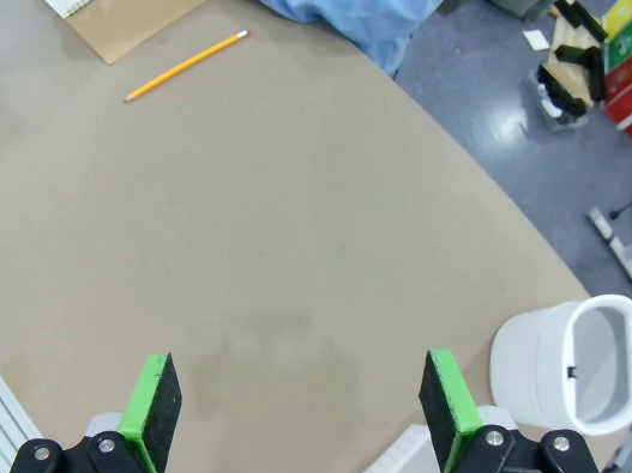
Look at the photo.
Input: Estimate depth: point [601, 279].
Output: 1.538 metres.
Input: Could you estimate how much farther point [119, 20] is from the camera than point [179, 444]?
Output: 0.115 metres.
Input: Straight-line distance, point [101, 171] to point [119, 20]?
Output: 0.233 metres.
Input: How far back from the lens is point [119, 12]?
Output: 0.514 metres.
